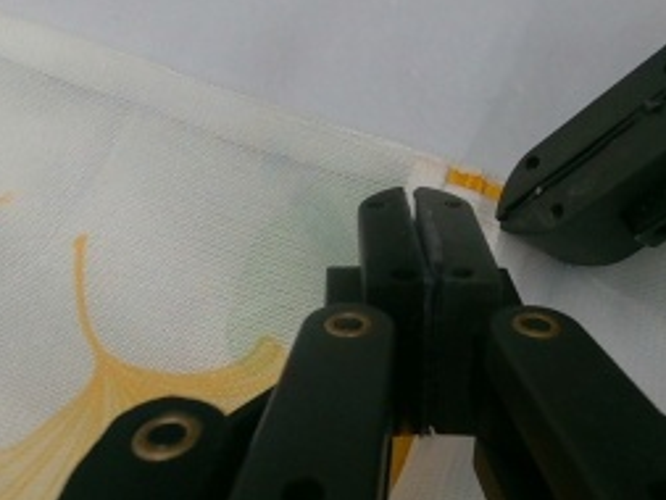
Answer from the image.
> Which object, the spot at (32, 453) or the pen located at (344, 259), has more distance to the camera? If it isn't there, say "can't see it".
can't see it
